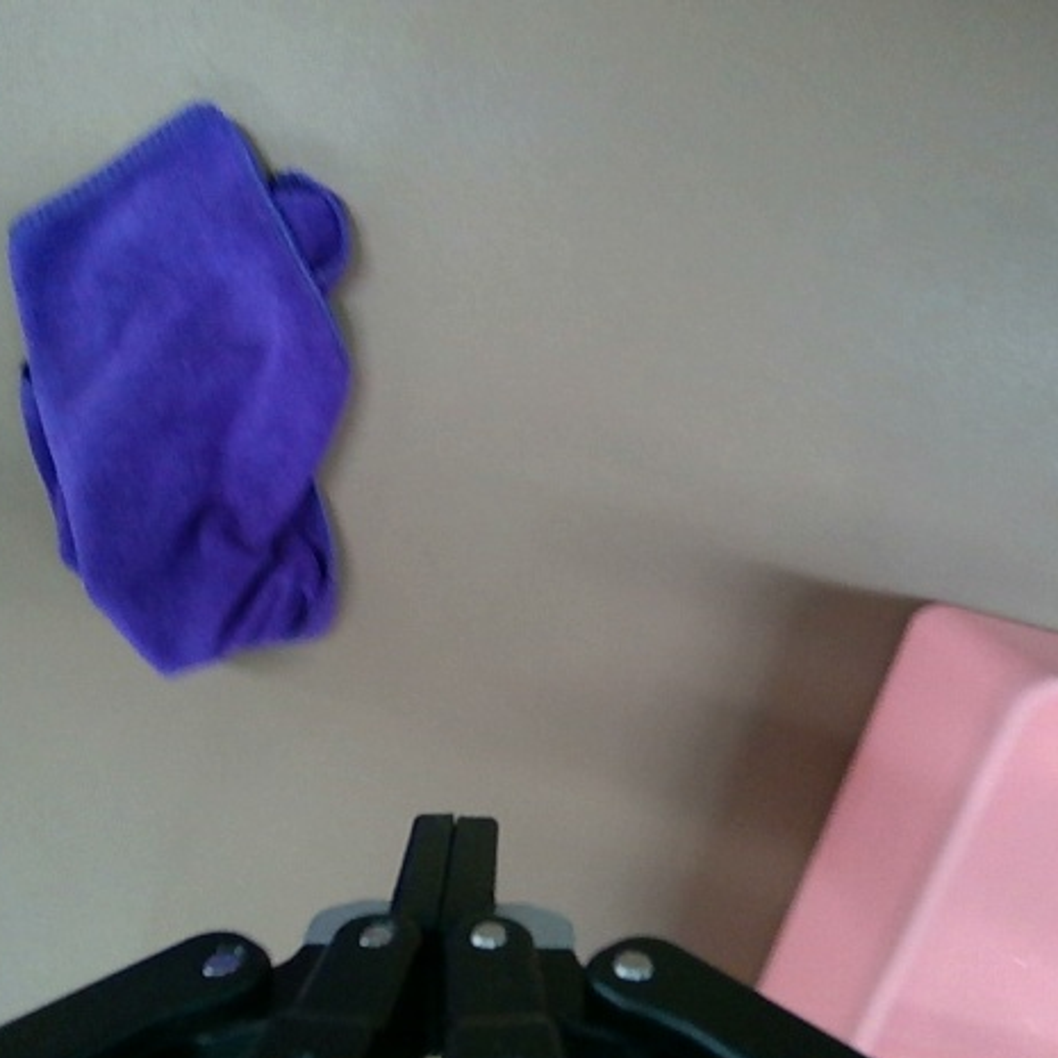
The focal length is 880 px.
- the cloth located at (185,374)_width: 136 mm
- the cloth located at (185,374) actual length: 206 mm
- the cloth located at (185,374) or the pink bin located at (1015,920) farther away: the pink bin
